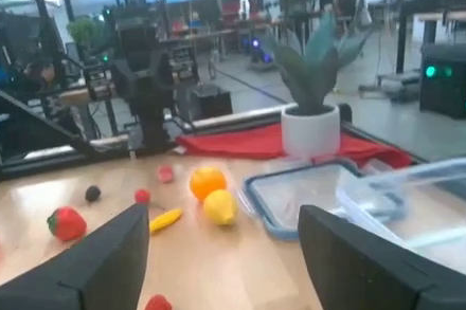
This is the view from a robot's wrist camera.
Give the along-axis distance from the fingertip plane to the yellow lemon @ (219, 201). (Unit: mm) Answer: about 295 mm
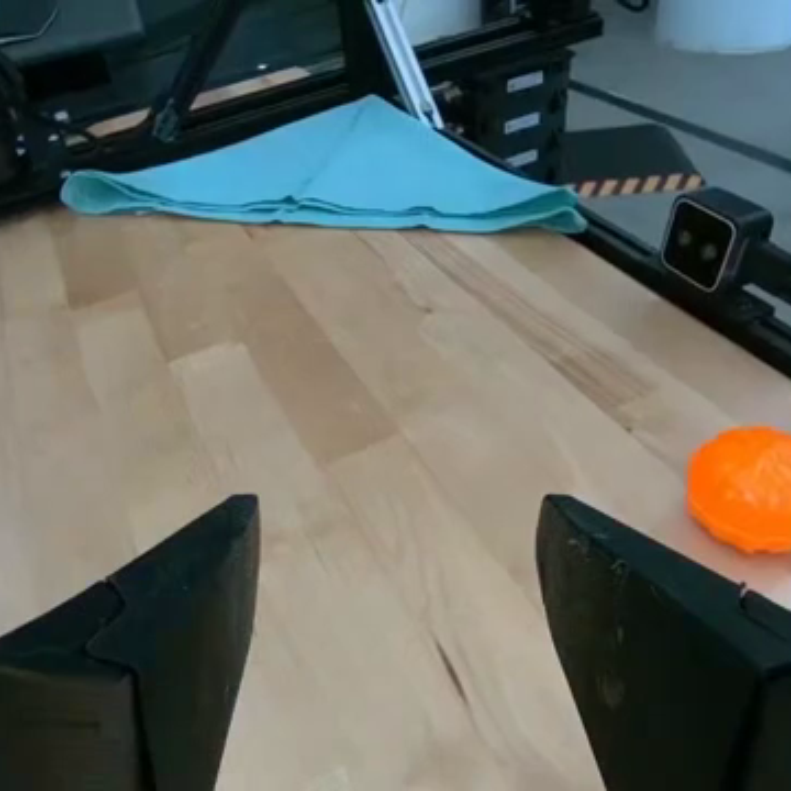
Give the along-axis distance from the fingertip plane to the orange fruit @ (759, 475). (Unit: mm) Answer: about 152 mm
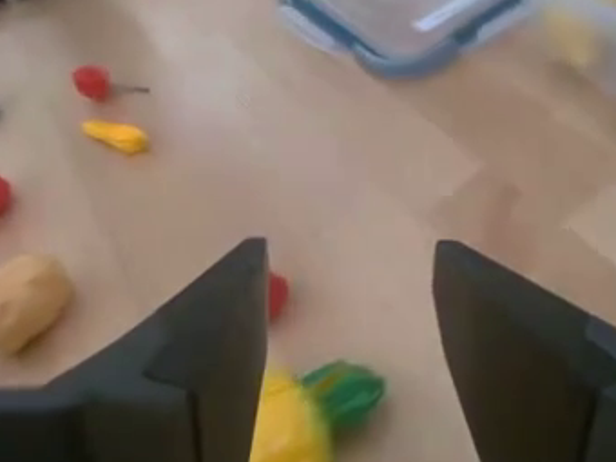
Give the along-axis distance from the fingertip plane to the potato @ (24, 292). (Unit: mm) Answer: about 156 mm
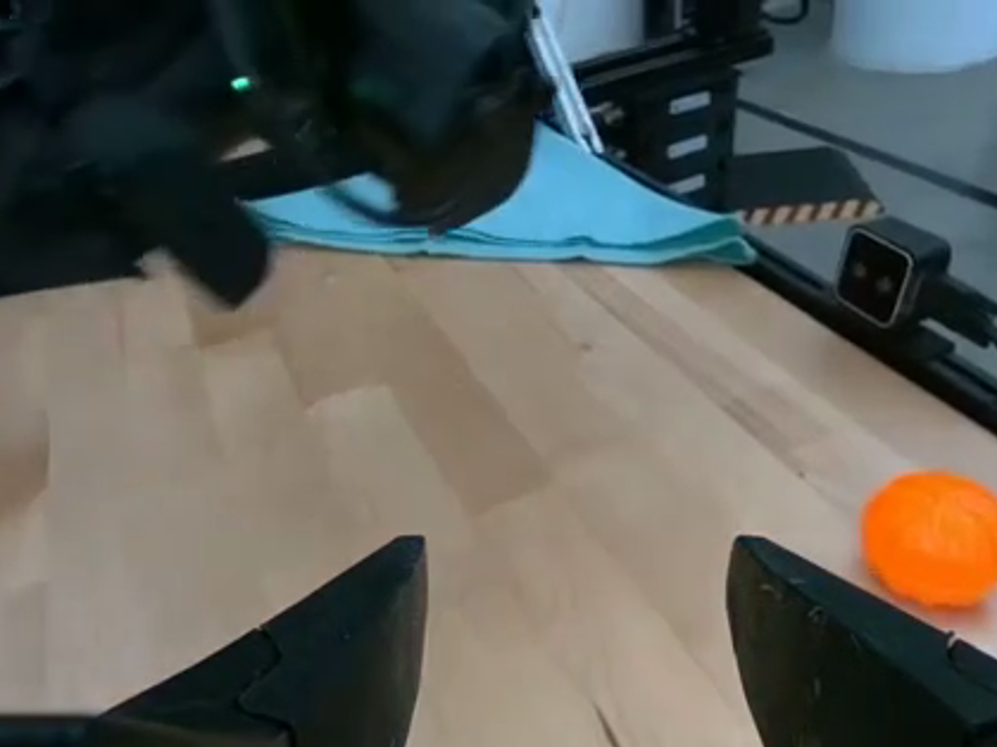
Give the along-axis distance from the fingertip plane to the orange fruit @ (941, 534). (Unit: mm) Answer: about 152 mm
